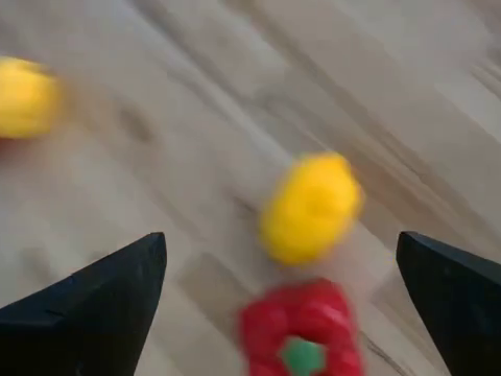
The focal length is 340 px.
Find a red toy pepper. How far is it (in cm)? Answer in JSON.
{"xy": [303, 311], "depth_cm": 16.6}
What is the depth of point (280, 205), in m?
0.191
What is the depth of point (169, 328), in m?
0.269
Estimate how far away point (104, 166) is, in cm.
27.6
